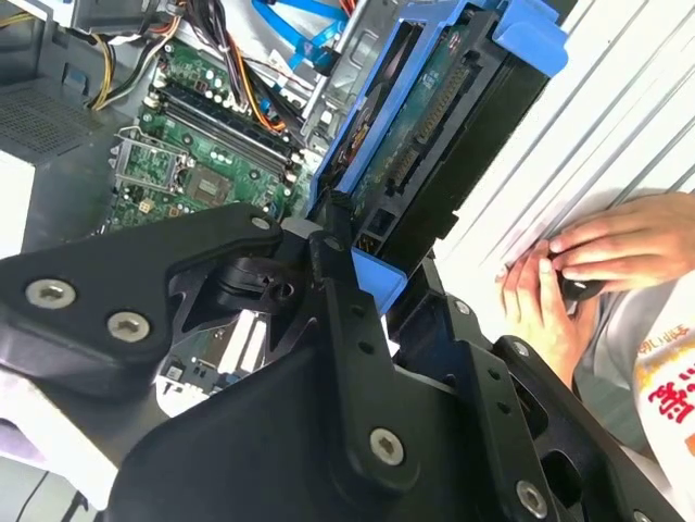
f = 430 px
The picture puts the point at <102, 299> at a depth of 6.8 cm.
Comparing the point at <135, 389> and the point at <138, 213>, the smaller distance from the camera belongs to the point at <135, 389>.
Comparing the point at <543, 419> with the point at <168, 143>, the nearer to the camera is the point at <543, 419>.
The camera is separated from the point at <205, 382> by 44.0 cm.
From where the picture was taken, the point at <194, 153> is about 44.4 cm away.
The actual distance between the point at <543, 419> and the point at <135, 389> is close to 8.8 cm.
